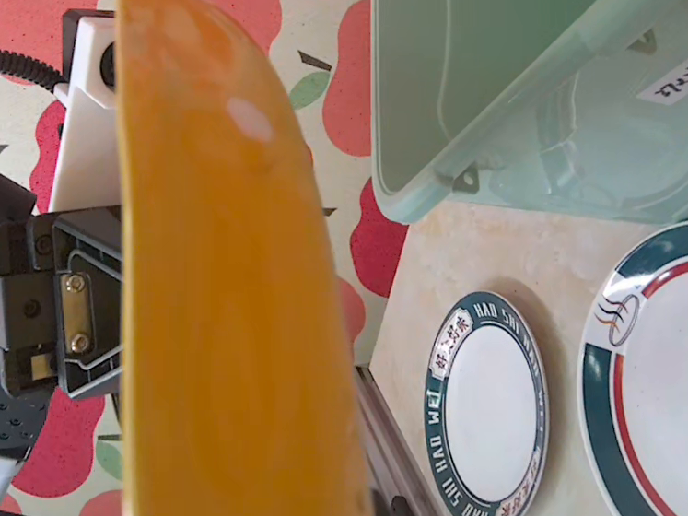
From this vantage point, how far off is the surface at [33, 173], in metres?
0.683 metres
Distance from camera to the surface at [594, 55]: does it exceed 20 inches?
No
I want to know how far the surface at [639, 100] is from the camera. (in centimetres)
26.2 centimetres
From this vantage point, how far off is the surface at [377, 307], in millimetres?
872 millimetres
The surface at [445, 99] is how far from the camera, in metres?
0.404 metres
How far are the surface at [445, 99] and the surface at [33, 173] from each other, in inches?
20.2 inches
